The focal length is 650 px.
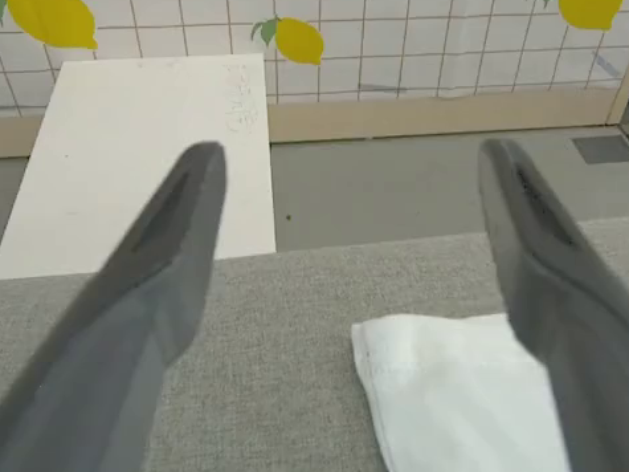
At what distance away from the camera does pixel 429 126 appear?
843 millimetres

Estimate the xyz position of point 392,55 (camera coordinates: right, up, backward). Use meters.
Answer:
(0.091, 0.213, -0.750)

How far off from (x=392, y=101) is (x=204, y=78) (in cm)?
24.3

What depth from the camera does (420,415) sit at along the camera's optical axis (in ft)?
0.71

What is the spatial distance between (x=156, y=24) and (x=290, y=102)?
187mm

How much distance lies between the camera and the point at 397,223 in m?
0.77

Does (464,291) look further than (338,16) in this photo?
No

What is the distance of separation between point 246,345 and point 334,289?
0.132 feet

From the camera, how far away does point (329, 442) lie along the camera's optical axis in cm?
21.4

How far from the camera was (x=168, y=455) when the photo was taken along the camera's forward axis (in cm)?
21.2

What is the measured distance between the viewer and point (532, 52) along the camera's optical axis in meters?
0.77

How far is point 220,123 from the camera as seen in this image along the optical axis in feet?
2.14

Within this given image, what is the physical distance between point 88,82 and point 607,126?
0.67m

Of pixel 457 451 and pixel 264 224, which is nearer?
pixel 457 451

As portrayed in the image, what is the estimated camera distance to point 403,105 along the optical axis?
812 millimetres

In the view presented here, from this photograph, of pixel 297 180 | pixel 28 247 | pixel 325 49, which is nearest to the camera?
pixel 28 247

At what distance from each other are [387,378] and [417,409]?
0.046ft

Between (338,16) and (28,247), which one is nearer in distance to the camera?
(28,247)

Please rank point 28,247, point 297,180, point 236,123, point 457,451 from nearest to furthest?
point 457,451
point 28,247
point 236,123
point 297,180

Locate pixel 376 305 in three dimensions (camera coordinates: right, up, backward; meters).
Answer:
(0.023, -0.025, -0.254)

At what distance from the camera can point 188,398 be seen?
226 mm

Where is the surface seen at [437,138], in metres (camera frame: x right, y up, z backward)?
(0.162, 0.130, -0.862)

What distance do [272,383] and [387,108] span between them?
62.9 cm
